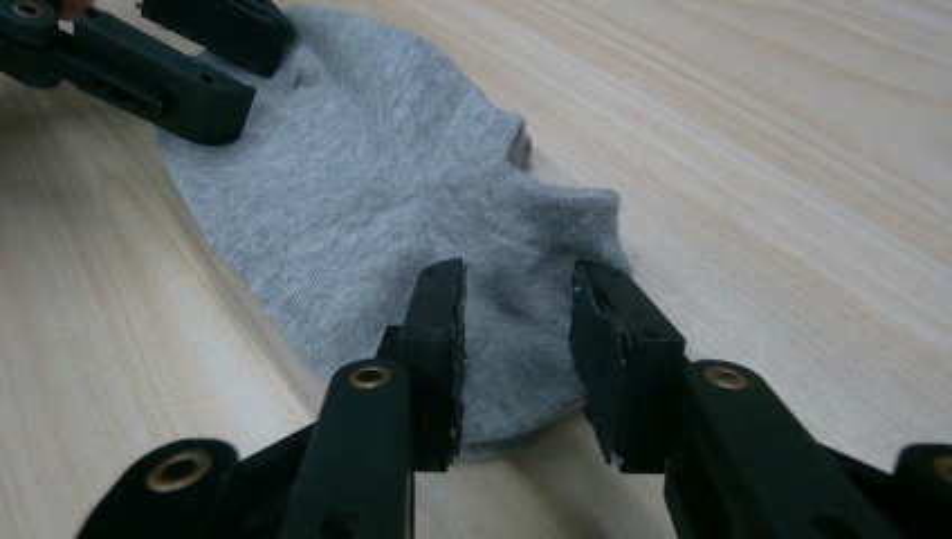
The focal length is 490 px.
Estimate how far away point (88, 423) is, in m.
0.126
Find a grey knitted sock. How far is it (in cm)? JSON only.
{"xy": [369, 185], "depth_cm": 13.1}
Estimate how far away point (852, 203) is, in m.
0.124
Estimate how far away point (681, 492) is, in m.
0.066
